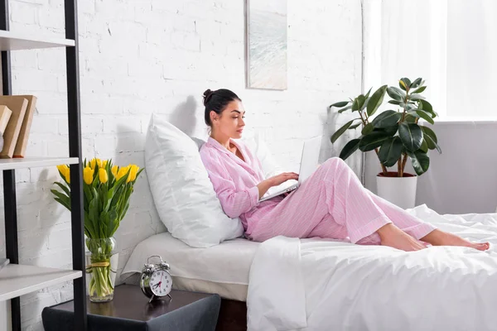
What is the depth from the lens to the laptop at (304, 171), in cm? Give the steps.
Edges: (318, 136), (268, 200)
Actual size across the line of sight: about 35.6 cm
Size in pixels = sqrt((318 - 268)^2 + (200 - 136)^2) = 81 px
Focal length: about 660 px
Depth = focal length * actual size / size in pixels = 660 * 35.6 / 81 = 290.1 cm
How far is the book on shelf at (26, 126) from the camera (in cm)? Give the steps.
Edges: (27, 95), (23, 157)
Actual size across the line of sight: about 18.6 cm
Size in pixels = sqrt((27 - 23)^2 + (157 - 95)^2) = 62 px
Depth = focal length * actual size / size in pixels = 660 * 18.6 / 62 = 198.0 cm
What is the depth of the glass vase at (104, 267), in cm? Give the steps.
Edges: (102, 239), (103, 301)
Actual size across the line of sight: about 22.6 cm
Size in pixels = sqrt((103 - 102)^2 + (301 - 239)^2) = 62 px
Depth = focal length * actual size / size in pixels = 660 * 22.6 / 62 = 240.6 cm
